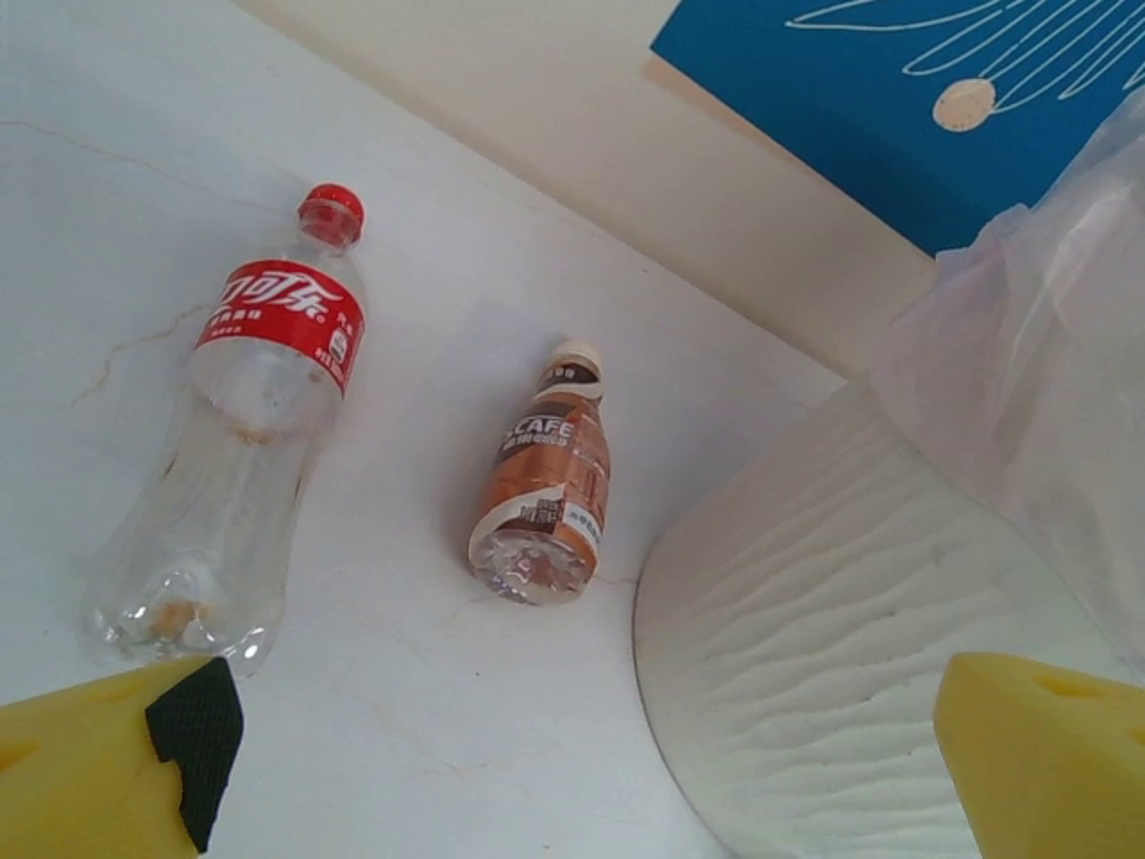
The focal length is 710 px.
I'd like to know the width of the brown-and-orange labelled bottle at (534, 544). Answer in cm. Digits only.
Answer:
5.5
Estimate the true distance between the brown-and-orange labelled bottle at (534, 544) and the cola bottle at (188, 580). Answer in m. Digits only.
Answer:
0.131
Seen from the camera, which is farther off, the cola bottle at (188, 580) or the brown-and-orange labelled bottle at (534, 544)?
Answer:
brown-and-orange labelled bottle
